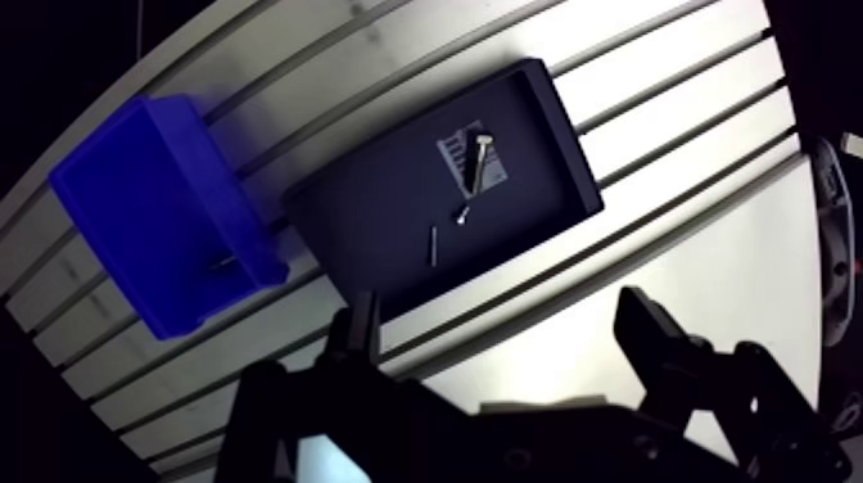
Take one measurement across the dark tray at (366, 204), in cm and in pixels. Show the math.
Real size ≈ 20.8 cm
Edge pixels: (320, 261), (571, 129)
Size in pixels = √((571 − 320)² + (261 − 129)²) = 284 px
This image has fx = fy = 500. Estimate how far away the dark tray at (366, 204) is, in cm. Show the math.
Distance = focal length × real size ÷ size in pixels = 500 × 20.8 ÷ 284 = 36.6 cm
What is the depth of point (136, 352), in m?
0.420
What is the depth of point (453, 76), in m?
0.343
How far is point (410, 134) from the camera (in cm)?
35.2
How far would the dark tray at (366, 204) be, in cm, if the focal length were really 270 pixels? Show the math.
Distance = focal length × real size ÷ size in pixels = 270 × 20.8 ÷ 284 = 19.8 cm
